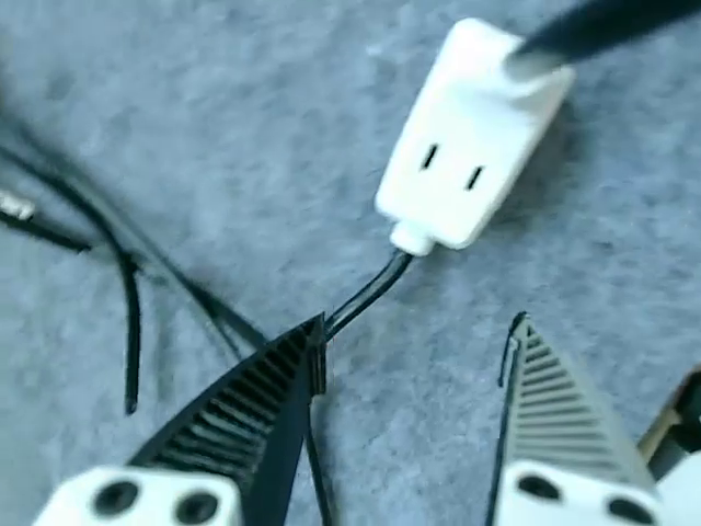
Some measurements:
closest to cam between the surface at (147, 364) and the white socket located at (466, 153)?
The white socket located at (466, 153).
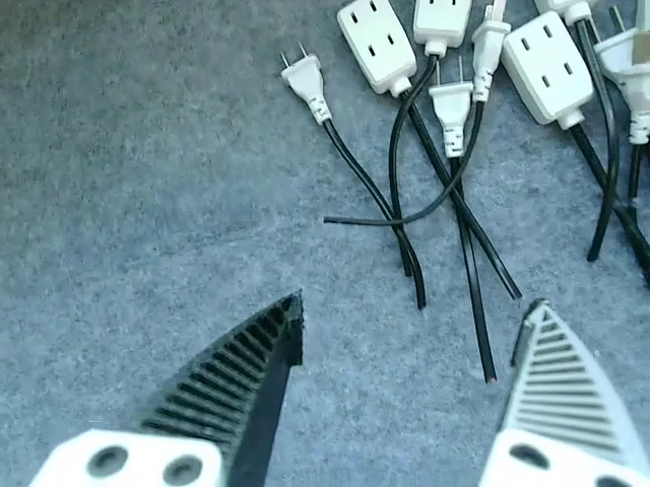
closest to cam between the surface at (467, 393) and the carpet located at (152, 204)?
The surface at (467, 393).
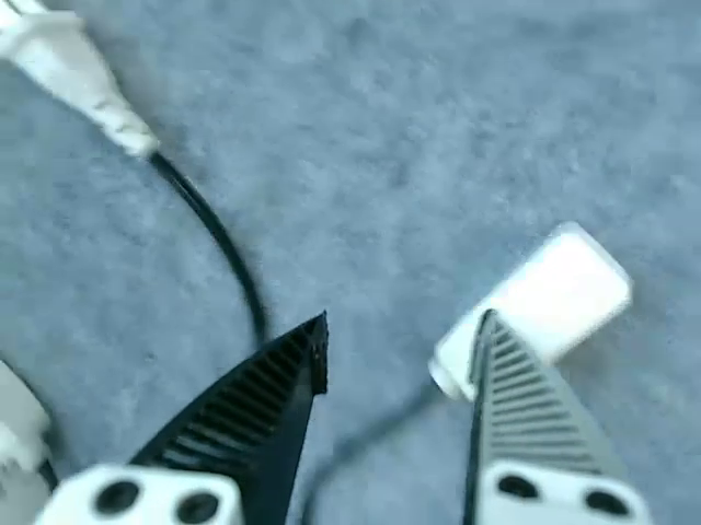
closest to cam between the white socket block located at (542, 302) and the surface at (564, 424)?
The surface at (564, 424).
